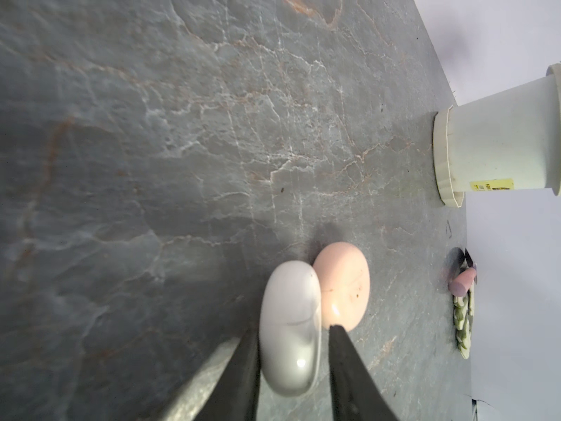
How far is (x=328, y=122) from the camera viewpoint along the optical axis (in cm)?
16.0

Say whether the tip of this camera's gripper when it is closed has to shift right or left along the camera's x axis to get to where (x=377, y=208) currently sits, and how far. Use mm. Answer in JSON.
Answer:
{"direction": "right", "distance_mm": 84}

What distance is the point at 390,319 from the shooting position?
8.72 inches

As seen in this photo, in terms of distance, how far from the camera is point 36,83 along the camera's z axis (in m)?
0.065

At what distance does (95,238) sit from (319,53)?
0.518 feet

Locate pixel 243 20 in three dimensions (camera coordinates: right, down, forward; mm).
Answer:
(-18, -86, 114)

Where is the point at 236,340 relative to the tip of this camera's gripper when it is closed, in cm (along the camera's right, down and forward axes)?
(-2.3, 0.4, 0.9)

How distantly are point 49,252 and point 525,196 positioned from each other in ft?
2.695

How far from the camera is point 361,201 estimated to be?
18.9cm

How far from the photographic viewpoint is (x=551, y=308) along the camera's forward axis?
51.3 cm

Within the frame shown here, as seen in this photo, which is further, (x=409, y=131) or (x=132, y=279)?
(x=409, y=131)

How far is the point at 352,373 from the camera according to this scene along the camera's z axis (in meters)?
0.070

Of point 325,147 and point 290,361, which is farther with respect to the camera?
point 325,147

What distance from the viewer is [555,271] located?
512 mm

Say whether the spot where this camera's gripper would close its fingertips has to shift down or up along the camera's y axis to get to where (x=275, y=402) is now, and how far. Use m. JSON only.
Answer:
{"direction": "down", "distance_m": 0.040}

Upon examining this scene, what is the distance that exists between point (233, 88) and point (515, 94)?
40.3 cm

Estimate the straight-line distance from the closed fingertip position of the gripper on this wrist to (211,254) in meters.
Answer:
0.045

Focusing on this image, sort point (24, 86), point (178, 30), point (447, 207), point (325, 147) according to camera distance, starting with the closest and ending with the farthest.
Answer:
point (24, 86), point (178, 30), point (325, 147), point (447, 207)

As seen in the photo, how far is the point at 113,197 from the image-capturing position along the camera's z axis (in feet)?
0.248

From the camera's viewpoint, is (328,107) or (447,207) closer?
(328,107)

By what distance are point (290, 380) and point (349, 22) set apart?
23.0 centimetres

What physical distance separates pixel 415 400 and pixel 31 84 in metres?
0.375

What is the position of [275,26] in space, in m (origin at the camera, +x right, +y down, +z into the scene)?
(-0.002, -0.095, 0.129)

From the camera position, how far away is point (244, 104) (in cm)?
11.2

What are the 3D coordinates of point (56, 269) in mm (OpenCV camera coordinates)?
(-60, 15, 67)

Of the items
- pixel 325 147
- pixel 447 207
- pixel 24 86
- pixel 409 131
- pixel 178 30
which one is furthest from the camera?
pixel 447 207

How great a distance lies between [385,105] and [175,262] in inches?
9.26
